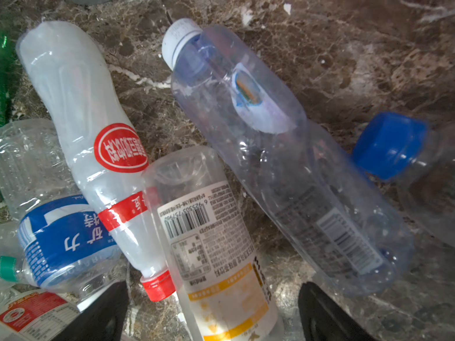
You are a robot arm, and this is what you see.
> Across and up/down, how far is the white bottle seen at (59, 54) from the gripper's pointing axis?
10.2 cm to the left / 10.0 cm up
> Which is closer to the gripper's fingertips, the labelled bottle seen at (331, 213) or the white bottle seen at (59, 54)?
the labelled bottle
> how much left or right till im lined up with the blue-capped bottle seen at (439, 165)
12.0 cm to the right
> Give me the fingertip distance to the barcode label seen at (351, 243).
around 7.0 cm
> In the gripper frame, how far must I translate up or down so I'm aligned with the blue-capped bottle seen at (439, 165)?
4.9 cm up
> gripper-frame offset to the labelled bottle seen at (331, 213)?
5.7 cm to the right / 3.4 cm up / 1.3 cm forward
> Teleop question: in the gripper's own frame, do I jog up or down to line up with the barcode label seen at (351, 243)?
up
